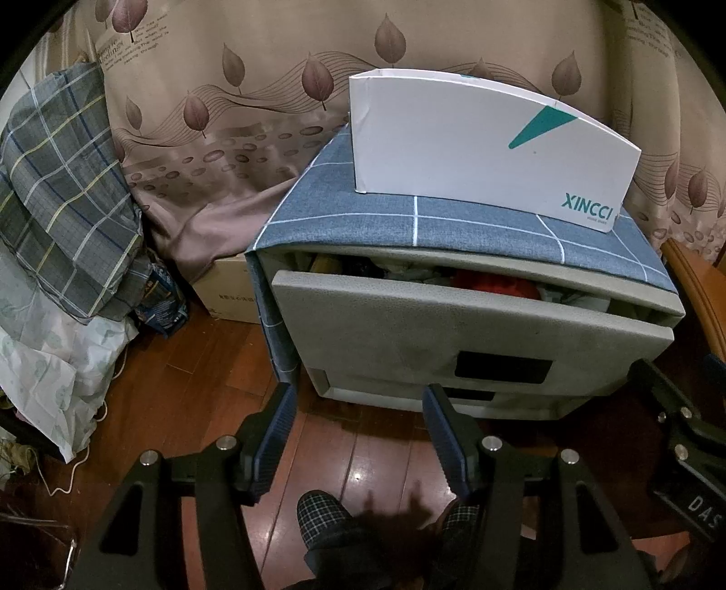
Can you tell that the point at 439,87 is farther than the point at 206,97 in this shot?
No

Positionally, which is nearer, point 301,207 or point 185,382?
point 301,207

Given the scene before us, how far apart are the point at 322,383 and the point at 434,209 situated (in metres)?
0.35

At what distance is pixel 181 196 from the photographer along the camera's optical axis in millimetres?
595

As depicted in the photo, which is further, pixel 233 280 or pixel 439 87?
pixel 233 280

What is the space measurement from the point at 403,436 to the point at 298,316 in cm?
42.7

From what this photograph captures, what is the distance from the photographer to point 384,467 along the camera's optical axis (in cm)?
52.1

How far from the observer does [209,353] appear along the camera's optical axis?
0.71 meters

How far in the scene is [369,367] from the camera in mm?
314

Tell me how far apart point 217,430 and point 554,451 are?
2.637ft

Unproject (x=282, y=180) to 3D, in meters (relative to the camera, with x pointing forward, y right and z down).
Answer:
(0.590, -0.180, -0.308)

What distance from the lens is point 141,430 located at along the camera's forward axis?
55.7cm

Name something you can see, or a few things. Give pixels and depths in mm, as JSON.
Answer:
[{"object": "cardboard box", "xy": [226, 290], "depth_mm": 660}, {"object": "white open box", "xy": [476, 150], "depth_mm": 209}, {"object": "blue checked cloth", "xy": [409, 227], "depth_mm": 216}]

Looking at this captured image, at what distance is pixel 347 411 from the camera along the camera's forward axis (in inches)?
23.69

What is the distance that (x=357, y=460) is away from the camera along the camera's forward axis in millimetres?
533

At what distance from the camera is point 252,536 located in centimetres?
42.1

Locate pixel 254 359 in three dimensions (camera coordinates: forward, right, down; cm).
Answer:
(69.3, -27.6, 12.6)

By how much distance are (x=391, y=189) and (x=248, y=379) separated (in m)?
0.59
